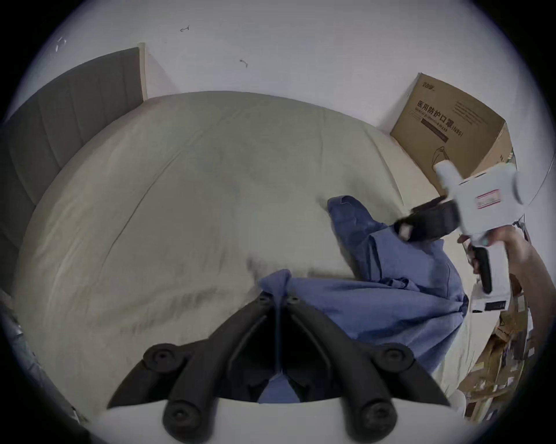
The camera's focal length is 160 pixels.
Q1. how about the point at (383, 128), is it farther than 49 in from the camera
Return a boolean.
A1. false

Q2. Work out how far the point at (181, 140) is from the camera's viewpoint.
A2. About 0.300 m.

